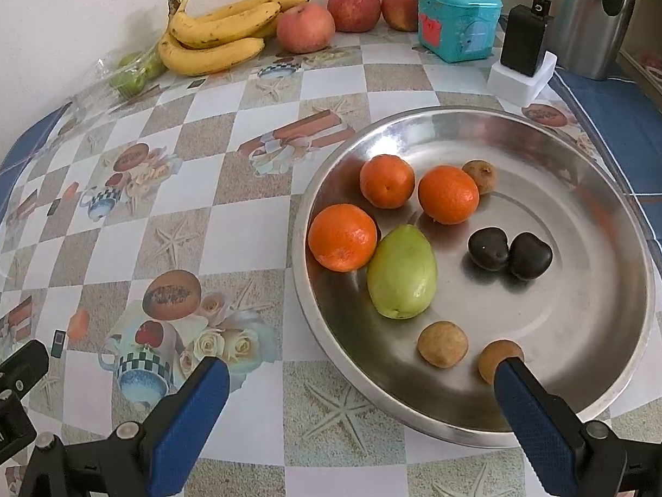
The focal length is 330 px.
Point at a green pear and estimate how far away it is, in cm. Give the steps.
Pixel: (401, 269)
Opposite edges: (402, 225), (402, 319)
Apparent span = 319 - 225 = 94 px
True span ~ 5.3 cm
Depth = focal length * true span / apparent span = 330 * 5.3 / 94 = 18.6 cm
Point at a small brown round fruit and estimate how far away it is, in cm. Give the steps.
Pixel: (443, 343)
Opposite edges: (427, 326), (458, 362)
Apparent span = sqrt((458 - 427)**2 + (362 - 326)**2) = 48 px
True span ~ 2.5 cm
Depth = focal length * true span / apparent span = 330 * 2.5 / 48 = 17.2 cm
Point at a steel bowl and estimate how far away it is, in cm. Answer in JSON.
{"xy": [579, 321], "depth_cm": 18.2}
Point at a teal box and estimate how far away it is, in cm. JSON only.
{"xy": [458, 17], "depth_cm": 26.7}
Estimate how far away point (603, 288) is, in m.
0.185
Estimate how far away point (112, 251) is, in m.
0.238
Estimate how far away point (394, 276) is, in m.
0.171
